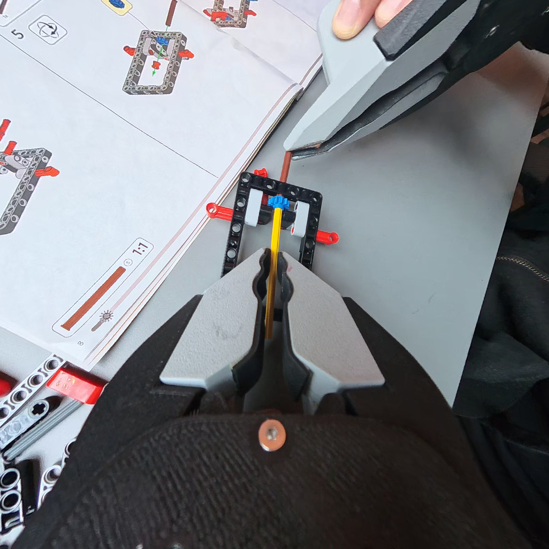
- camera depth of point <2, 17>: 14.8 cm.
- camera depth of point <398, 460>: 4.6 cm.
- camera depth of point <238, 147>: 17.3 cm.
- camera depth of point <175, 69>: 17.7 cm.
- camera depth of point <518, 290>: 19.5 cm.
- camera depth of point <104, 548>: 3.7 cm.
